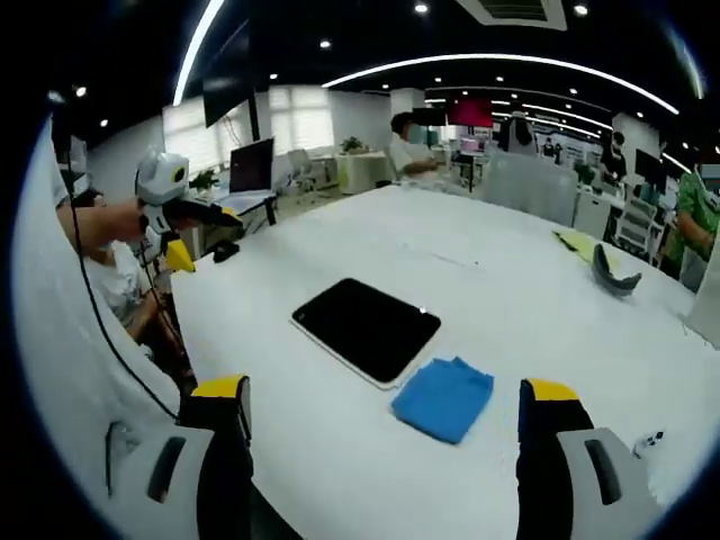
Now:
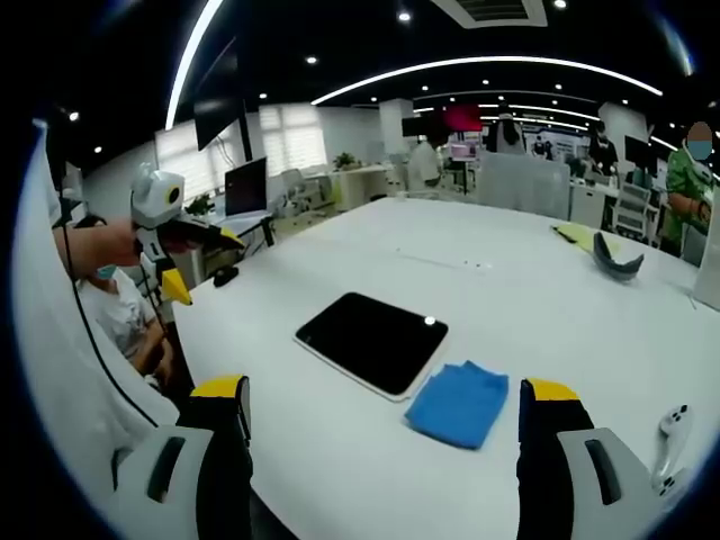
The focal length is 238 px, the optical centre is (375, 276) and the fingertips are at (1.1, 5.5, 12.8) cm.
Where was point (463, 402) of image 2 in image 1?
[449, 397]
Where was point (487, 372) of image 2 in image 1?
[474, 370]
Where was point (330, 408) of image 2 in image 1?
[321, 391]
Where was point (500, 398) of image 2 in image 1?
[484, 397]
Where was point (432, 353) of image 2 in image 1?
[423, 346]
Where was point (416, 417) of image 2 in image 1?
[402, 408]
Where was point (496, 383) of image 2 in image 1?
[482, 381]
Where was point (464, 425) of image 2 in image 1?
[447, 420]
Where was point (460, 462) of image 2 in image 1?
[443, 457]
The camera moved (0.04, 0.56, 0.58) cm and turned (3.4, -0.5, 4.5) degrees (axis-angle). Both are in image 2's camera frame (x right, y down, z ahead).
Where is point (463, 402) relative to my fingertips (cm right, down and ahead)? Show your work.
Same point in image 1: (449, 397)
Lens distortion: too large to triangulate
Depth by eye: about 24.5 cm
Right of the camera: about 10.7 cm
Down from the camera: about 15.3 cm
Offset = (right, down, depth) - fingertips = (10.7, 15.3, 24.5) - (1.1, 5.5, 12.8) = (9.6, 9.8, 11.7) cm
If I closed now, would that point be between the fingertips? no
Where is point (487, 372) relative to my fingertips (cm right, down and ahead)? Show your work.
Same point in image 1: (474, 370)
Lens distortion: too large to triangulate
Depth by eye: about 27.7 cm
Right of the camera: about 15.2 cm
Down from the camera: about 13.1 cm
Offset = (right, down, depth) - fingertips = (15.2, 13.1, 27.7) - (1.1, 5.5, 12.8) = (14.1, 7.6, 14.9) cm
If I closed now, would that point be between the fingertips? no
